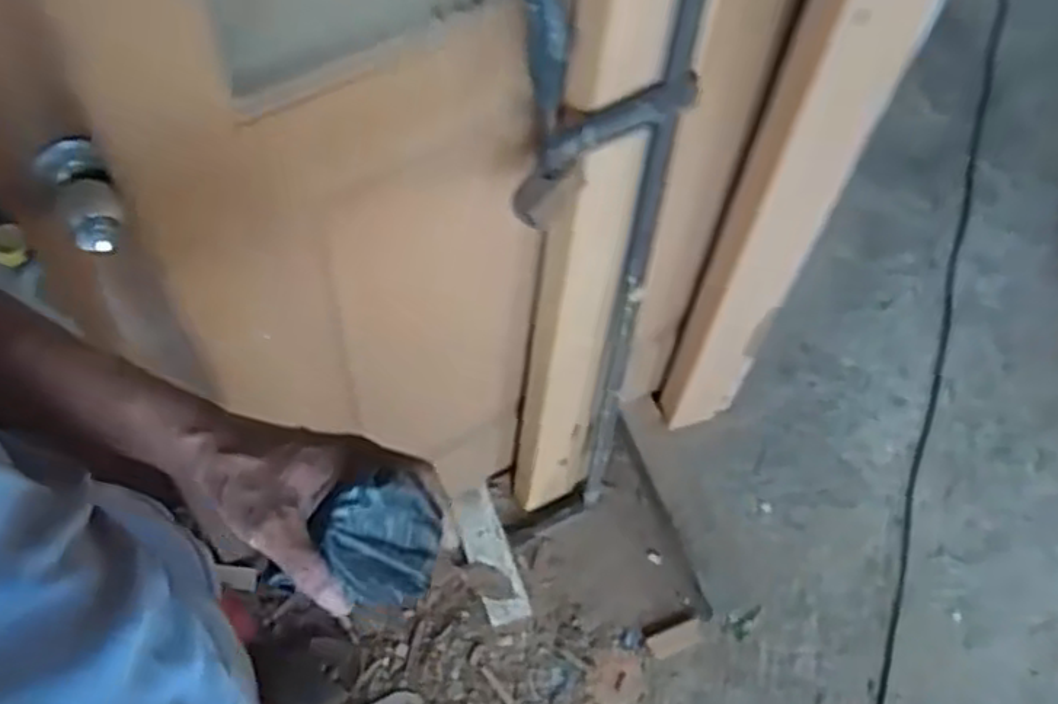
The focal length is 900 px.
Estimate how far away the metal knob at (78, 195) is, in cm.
71.0
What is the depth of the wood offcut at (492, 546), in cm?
148.7
